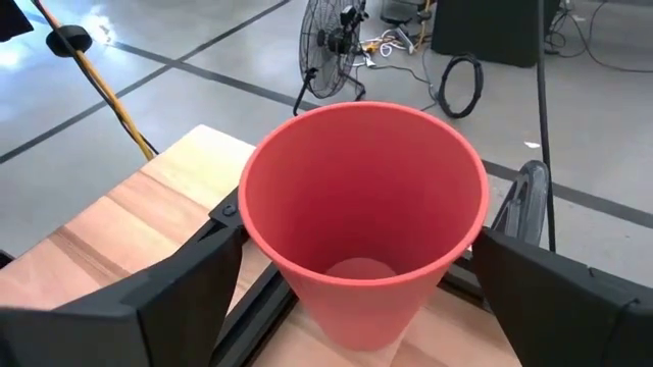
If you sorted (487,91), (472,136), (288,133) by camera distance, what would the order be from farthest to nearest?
(487,91) → (472,136) → (288,133)

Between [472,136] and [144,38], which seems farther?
[144,38]

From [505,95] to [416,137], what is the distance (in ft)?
6.029

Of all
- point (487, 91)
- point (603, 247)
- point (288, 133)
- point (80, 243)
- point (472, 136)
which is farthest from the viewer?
point (487, 91)

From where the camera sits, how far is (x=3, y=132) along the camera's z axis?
5.988 ft

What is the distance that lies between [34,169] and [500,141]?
2.216m

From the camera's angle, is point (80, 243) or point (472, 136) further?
point (472, 136)

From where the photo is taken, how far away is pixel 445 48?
6.424 ft

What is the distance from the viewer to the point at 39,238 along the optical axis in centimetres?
132.6

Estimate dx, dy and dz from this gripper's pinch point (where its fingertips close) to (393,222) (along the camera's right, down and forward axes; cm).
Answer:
(2.0, -0.2, 4.5)

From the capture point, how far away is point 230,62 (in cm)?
217.3

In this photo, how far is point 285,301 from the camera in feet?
0.584

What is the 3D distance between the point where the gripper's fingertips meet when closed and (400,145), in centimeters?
4.1

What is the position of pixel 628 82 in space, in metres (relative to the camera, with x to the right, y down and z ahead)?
(1.520, -0.533, 1.666)

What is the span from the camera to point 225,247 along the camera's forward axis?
9.2cm

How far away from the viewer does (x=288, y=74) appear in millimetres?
2015

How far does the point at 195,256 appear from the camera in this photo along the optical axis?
0.081m

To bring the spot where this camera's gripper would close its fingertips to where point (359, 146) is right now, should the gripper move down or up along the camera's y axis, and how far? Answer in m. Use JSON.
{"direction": "up", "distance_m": 0.035}

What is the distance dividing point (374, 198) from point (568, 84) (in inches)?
80.27

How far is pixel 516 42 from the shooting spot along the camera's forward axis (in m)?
1.784

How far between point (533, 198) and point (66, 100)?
256.2 centimetres

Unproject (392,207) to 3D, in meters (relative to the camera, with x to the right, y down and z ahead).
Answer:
(0.028, 0.009, 0.148)

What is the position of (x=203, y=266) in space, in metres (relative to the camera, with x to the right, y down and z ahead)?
(-0.030, 0.019, 0.080)

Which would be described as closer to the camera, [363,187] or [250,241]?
[363,187]

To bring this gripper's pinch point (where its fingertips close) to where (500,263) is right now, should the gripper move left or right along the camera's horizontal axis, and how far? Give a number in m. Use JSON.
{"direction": "right", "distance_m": 0.037}

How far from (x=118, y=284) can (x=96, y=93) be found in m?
2.487

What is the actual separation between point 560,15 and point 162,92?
2519mm
